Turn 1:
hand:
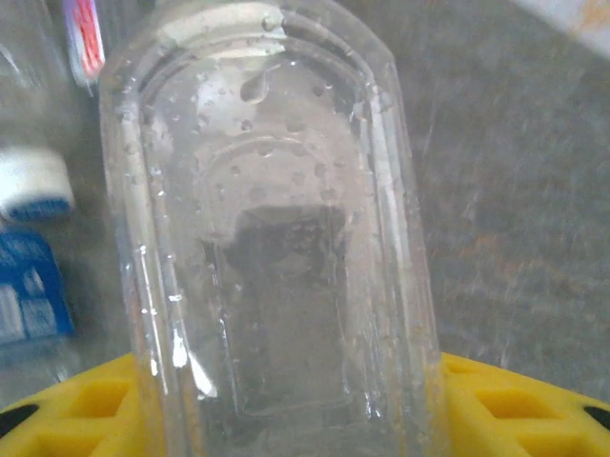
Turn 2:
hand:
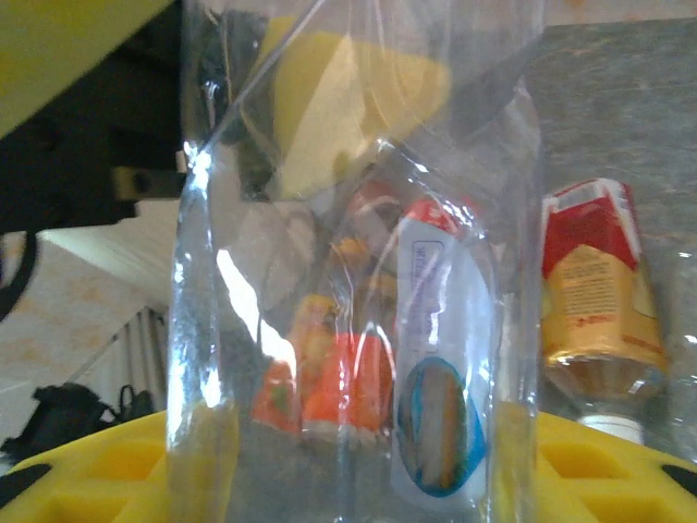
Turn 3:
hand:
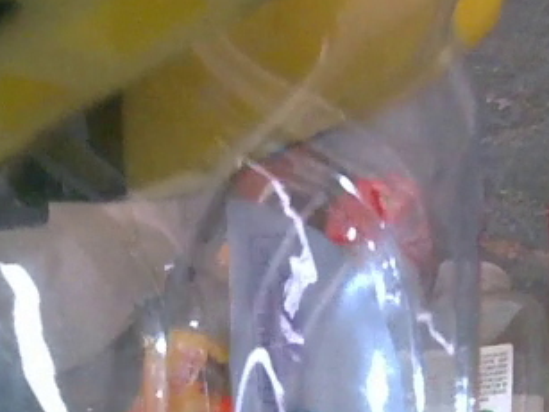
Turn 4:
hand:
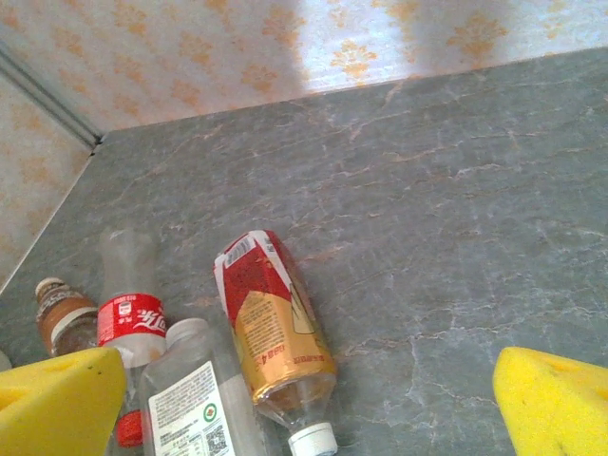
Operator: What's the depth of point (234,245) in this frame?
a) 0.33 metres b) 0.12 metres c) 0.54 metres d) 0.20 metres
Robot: a
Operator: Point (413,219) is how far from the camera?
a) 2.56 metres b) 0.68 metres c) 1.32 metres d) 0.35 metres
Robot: d
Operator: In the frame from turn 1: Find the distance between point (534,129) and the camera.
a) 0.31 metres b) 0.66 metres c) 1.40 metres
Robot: a
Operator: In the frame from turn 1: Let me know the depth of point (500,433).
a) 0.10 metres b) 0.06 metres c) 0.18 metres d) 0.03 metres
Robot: b
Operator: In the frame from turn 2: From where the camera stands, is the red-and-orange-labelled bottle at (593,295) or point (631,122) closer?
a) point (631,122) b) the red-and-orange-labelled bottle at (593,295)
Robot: b
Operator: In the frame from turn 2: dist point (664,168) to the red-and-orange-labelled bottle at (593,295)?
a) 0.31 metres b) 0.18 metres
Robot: b
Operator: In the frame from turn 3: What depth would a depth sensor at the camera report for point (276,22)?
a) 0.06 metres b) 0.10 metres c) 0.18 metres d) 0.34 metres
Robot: b
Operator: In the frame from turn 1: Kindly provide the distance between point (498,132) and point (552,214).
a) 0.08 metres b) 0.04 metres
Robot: a
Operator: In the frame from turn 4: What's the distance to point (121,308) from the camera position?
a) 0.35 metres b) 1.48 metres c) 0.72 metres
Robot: a
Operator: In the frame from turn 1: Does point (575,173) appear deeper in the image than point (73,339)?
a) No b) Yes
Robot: b
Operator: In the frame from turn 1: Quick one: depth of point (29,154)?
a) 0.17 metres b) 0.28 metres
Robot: a
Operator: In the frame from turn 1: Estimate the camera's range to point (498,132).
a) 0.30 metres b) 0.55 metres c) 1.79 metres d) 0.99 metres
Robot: a
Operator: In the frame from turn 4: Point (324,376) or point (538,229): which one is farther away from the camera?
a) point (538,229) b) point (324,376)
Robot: a
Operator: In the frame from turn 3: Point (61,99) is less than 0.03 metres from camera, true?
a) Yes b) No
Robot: b
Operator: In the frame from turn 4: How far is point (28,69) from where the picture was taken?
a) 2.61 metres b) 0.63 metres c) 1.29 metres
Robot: b
